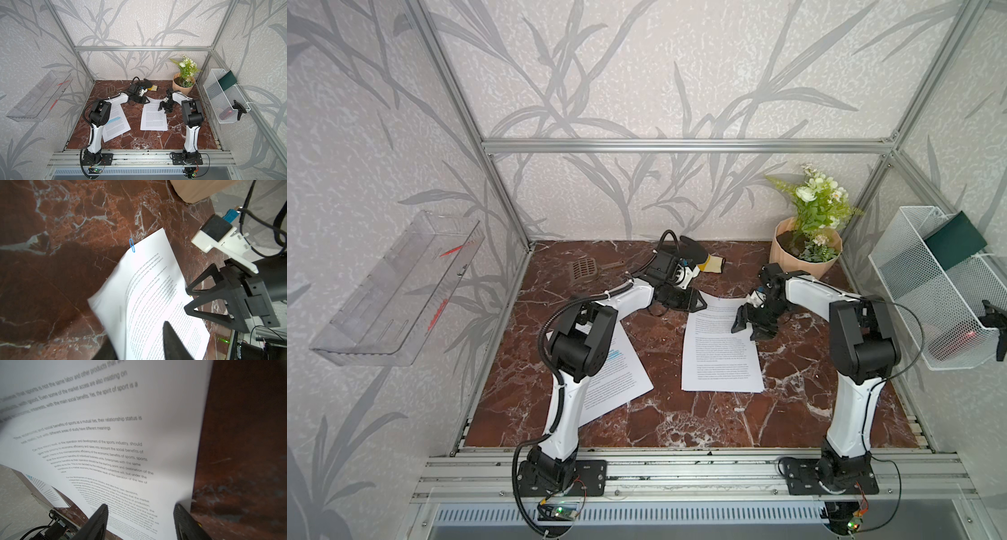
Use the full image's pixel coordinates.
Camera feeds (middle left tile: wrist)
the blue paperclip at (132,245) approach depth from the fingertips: 4.0 in
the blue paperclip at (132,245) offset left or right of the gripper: left by 0.7 in
